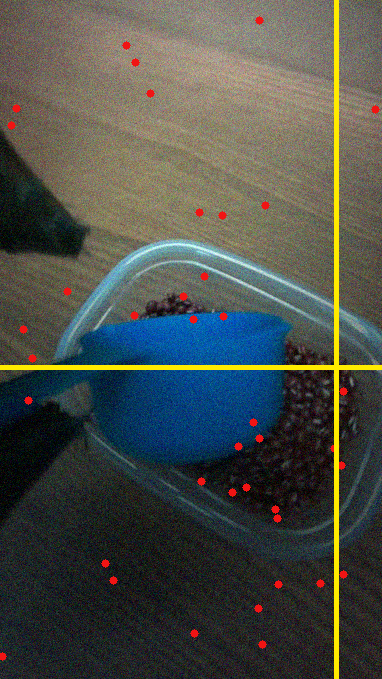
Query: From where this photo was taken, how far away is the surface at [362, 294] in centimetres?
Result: approx. 25.4 cm
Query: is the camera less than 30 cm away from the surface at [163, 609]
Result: yes
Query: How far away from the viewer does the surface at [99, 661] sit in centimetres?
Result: approx. 18.1 cm
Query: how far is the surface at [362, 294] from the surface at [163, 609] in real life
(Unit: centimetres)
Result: approx. 24.0 cm
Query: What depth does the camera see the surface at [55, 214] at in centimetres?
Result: approx. 7.2 cm
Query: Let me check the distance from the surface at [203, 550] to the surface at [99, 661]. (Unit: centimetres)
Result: approx. 7.6 cm
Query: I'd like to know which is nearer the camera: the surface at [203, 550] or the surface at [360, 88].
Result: the surface at [203, 550]
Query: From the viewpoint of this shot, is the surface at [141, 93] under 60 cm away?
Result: yes
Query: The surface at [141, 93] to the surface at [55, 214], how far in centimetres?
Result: approx. 35.2 cm
